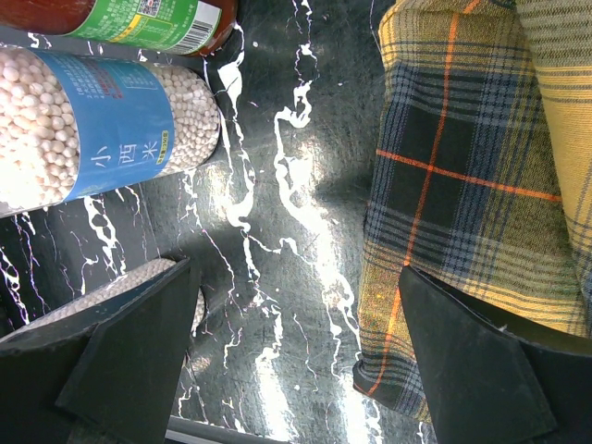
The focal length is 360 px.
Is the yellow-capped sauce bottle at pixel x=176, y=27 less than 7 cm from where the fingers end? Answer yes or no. no
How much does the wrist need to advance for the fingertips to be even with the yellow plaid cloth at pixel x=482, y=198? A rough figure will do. 2 cm along the approach axis.
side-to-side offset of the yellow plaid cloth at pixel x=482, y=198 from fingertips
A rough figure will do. Best guess: 7 cm right.
